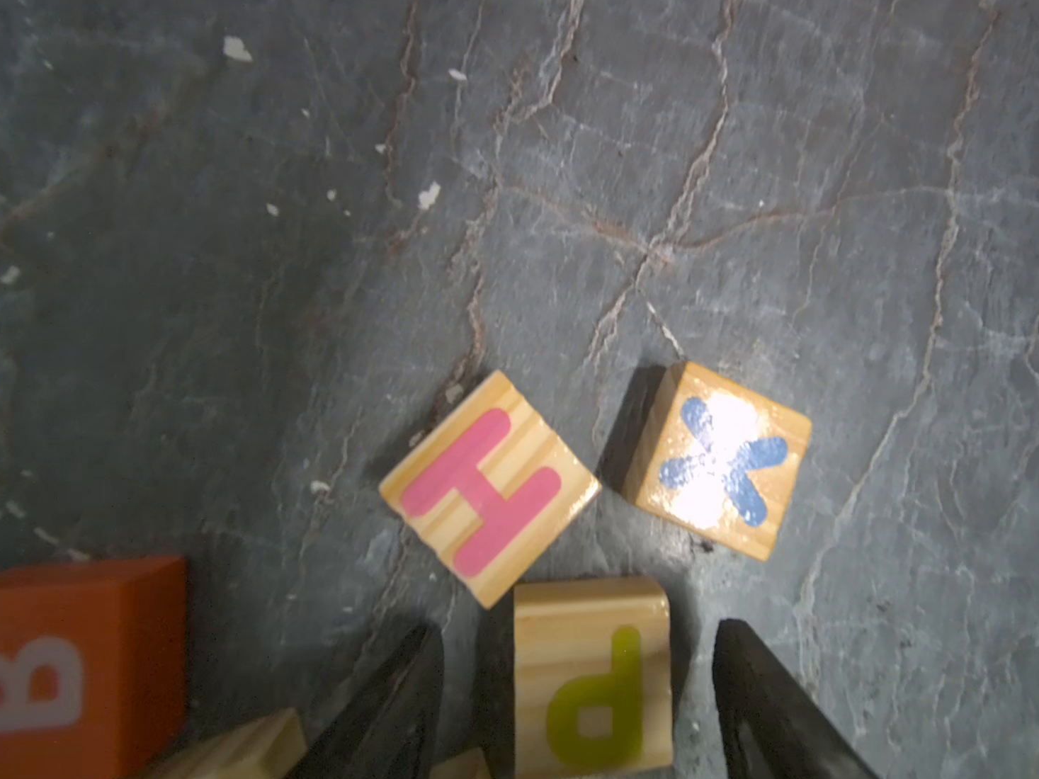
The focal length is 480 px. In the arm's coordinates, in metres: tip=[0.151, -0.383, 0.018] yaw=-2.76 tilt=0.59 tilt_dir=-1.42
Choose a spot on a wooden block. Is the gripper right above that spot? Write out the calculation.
Wooden block: pixel (493, 484)
Going straight down, the gripper lands at: (579, 656)
Gap right in the picture ~ -0.017 m
Gap up in the picture ~ 0.033 m
Picture right, in the arm's axes = (cos(yaw), sin(yaw)) = (cos(-2.76), sin(-2.76)) = (-0.928, -0.372)
Picture up, in the arm's axes = (-sin(yaw), cos(yaw)) = (0.372, -0.928)
Move = gap right * picture right + gap up * picture up = -0.017 * (-0.928, -0.372) + 0.033 * (0.372, -0.928) = (0.028, -0.024) m
New position = tip + move = (0.151, -0.383) + (0.028, -0.024) = (0.179, -0.407) m
Length of the move = sqrt(0.028**2 + (-0.024)**2) = 0.037 m
Lined up (within 0.02 m)? 0.037 >= 0.02, so no
